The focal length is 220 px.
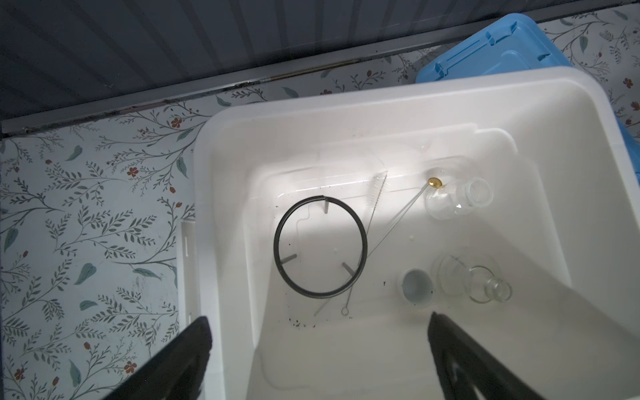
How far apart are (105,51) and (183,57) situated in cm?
9.1

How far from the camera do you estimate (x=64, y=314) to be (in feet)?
0.982

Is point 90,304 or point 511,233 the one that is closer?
point 511,233

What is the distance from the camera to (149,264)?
1.025 feet

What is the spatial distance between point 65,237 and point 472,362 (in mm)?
475

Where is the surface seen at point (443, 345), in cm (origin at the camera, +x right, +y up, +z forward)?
(4.6, -5.1, 8.4)

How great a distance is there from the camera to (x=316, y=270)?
31.8cm

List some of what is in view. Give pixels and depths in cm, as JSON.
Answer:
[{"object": "white box", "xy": [415, 90], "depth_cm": 17.4}]

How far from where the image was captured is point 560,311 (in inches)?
8.49

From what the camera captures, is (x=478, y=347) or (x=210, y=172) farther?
(x=210, y=172)

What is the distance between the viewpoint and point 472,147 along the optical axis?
0.912 ft

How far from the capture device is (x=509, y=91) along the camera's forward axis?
183 mm

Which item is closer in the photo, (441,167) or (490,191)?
(490,191)

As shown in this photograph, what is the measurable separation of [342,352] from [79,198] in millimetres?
425

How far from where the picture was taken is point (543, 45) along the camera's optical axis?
0.372m

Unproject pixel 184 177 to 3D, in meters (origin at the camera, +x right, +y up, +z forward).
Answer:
(-0.202, 0.032, 0.333)

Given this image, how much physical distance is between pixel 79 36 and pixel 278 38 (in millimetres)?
248

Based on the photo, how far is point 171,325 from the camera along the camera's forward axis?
0.302 m
